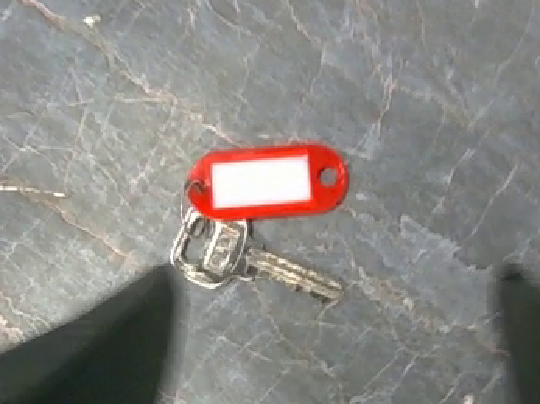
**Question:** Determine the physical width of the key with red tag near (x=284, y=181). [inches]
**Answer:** 0.9

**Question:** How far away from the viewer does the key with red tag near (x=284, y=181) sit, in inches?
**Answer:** 8.2

